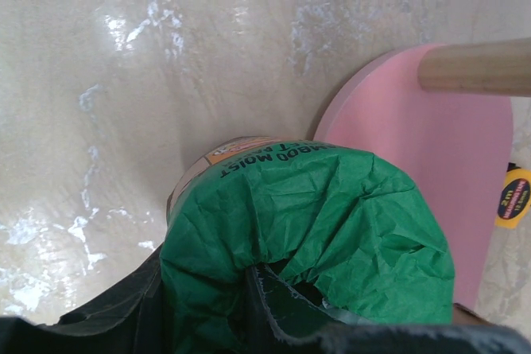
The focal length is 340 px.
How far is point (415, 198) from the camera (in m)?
0.125
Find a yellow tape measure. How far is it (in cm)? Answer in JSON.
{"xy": [520, 197], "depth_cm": 31.3}
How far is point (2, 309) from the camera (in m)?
0.238
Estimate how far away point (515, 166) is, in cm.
30.8
